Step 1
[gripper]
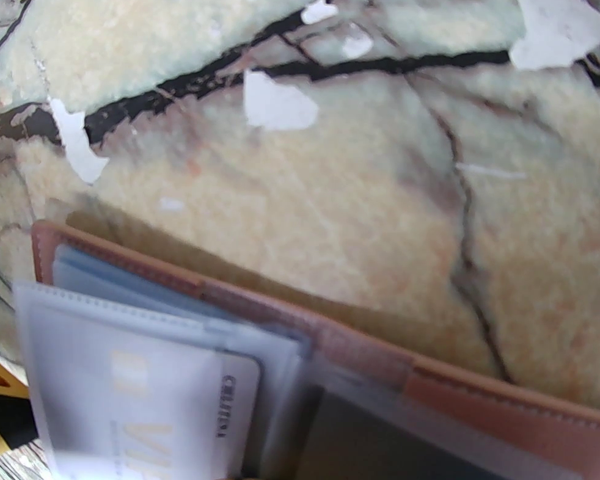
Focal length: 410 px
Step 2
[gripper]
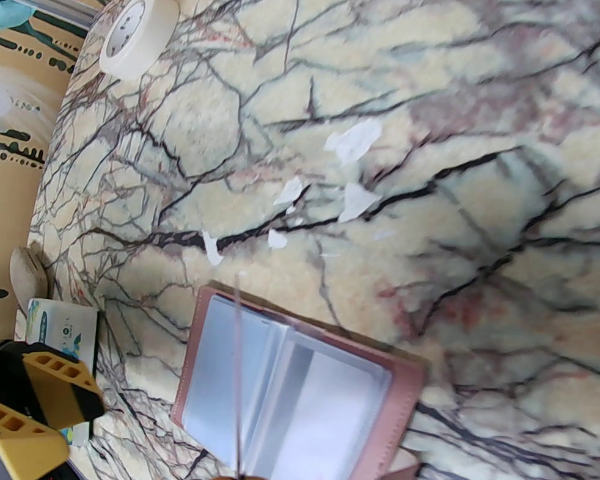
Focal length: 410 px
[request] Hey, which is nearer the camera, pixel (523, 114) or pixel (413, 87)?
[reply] That's pixel (523, 114).
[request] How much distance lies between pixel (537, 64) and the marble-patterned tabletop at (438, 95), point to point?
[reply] About 6.0cm.
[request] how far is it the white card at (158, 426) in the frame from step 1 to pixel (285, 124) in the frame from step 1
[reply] Close to 6.9cm.
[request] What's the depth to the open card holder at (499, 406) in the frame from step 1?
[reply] 6.1cm.
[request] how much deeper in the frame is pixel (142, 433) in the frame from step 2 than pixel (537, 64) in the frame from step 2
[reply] I'd say 12.5cm.
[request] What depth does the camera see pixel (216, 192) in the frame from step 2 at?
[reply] Approximately 28.8cm.
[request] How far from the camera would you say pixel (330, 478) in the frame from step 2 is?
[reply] It's about 17.7cm away.
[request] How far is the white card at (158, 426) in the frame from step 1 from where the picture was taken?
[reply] Estimated at 8.0cm.
